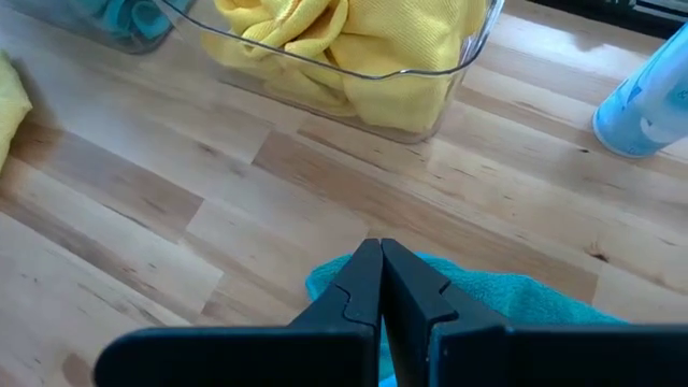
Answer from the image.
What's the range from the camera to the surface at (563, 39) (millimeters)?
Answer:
Roughly 336 millimeters from the viewpoint.
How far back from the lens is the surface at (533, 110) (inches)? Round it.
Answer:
Approximately 12 inches.
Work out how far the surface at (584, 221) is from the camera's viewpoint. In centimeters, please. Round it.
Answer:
The depth is 27 centimeters.
